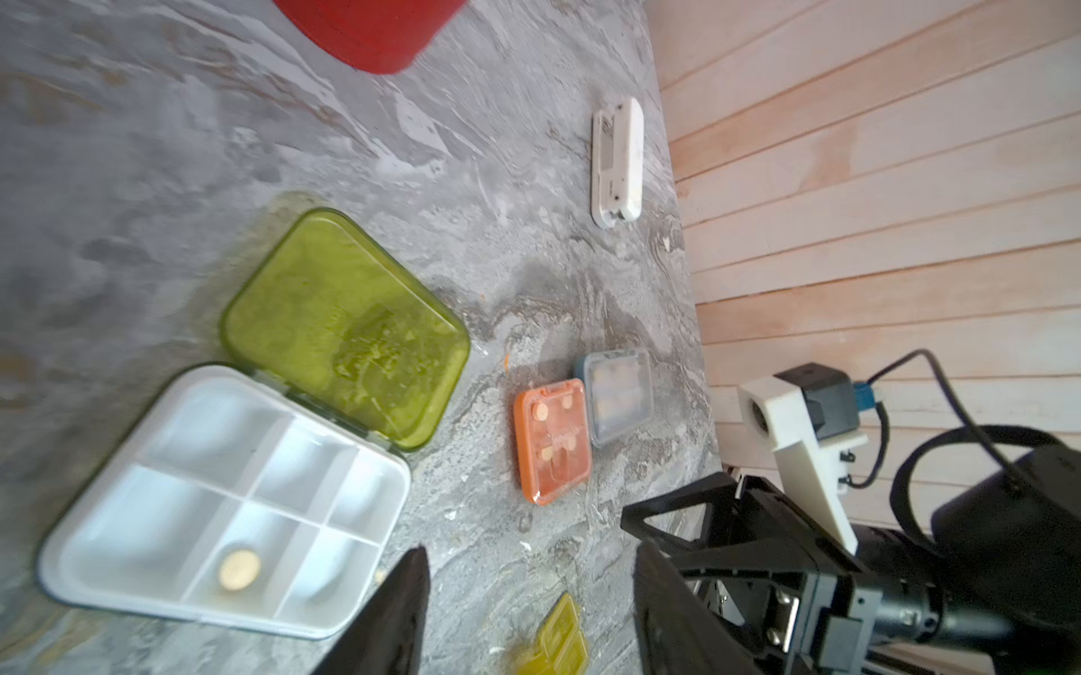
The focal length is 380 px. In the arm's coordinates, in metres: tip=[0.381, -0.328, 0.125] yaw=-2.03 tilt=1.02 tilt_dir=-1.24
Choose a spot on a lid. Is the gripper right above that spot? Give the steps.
Lid: at (332, 319)
Where the gripper would land: (363, 506)
Error right in the image ≈ -0.014 m
Error up in the image ≈ 0.073 m
Image right, in the arm's axes = (cos(yaw), sin(yaw)) = (cos(-2.03), sin(-2.03)) = (-0.443, -0.896)
Image up, in the arm's axes = (-sin(yaw), cos(yaw)) = (0.896, -0.443)
Move = error right × image right + error up × image up = -0.014 × (-0.443, -0.896) + 0.073 × (0.896, -0.443) = (0.072, -0.020) m
New position = tip + move = (0.381, -0.328) + (0.072, -0.020) = (0.453, -0.348) m
Distance to move = √(0.072² + (-0.020)²) = 0.075 m
Lined up (within 0.02 m)? 0.075 ≥ 0.02, so no
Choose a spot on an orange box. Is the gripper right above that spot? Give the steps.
Orange box: at (549, 409)
Where the gripper would land: (363, 506)
Error right in the image ≈ 0.118 m
Error up in the image ≈ 0.038 m
Image right, in the arm's axes = (cos(yaw), sin(yaw)) = (cos(-2.03), sin(-2.03)) = (-0.443, -0.896)
Image up, in the arm's axes = (-sin(yaw), cos(yaw)) = (0.896, -0.443)
Move = error right × image right + error up × image up = 0.118 × (-0.443, -0.896) + 0.038 × (0.896, -0.443) = (-0.018, -0.123) m
New position = tip + move = (0.381, -0.328) + (-0.018, -0.123) = (0.363, -0.451) m
Distance to move = √((-0.018)² + (-0.123)²) = 0.124 m
Lined up (within 0.02 m)? 0.124 ≥ 0.02, so no
